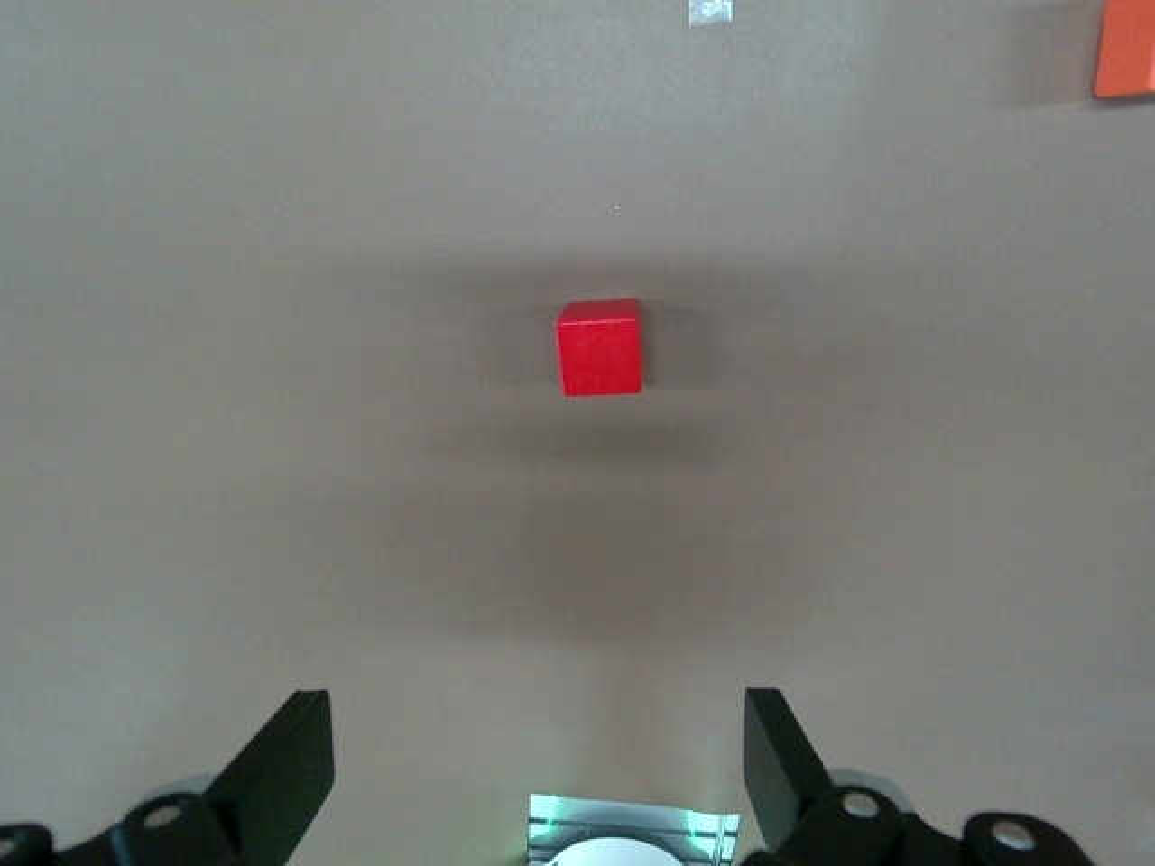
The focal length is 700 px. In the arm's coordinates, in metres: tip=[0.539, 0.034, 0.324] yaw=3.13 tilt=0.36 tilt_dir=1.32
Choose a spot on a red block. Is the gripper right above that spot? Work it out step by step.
Red block: pixel (598, 349)
Going straight down, the gripper lands at: (604, 344)
Offset right in the image ≈ -0.004 m
Offset up in the image ≈ -0.003 m
Image right, in the arm's axes = (cos(yaw), sin(yaw)) = (cos(3.13), sin(3.13)) = (-1.000, 0.012)
Image up, in the arm's axes = (-sin(yaw), cos(yaw)) = (-0.012, -1.000)
Move = offset right · image right + offset up · image up = -0.004 · (-1.000, 0.012) + (-0.003) · (-0.012, -1.000) = (0.004, 0.003) m
Goal = tip + move = (0.539, 0.034) + (0.004, 0.003) = (0.543, 0.037) m
Distance to move = √(0.004² + 0.003²) = 0.005 m
Lined up (within 0.02 m)? 0.005 < 0.02, so yes
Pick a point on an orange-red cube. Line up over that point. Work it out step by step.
Orange-red cube: pixel (1127, 47)
Going straight down, the gripper lands at: (604, 344)
Offset right in the image ≈ 0.274 m
Offset up in the image ≈ 0.153 m
Image right, in the arm's axes = (cos(yaw), sin(yaw)) = (cos(3.13), sin(3.13)) = (-1.000, 0.012)
Image up, in the arm's axes = (-sin(yaw), cos(yaw)) = (-0.012, -1.000)
Move = offset right · image right + offset up · image up = 0.274 · (-1.000, 0.012) + 0.153 · (-0.012, -1.000) = (-0.276, -0.150) m
Goal = tip + move = (0.539, 0.034) + (-0.276, -0.150) = (0.263, -0.116) m
Distance to move = √((-0.276)² + (-0.150)²) = 0.314 m
Lined up before moving (within 0.02 m)? 0.314 ≥ 0.02, so no
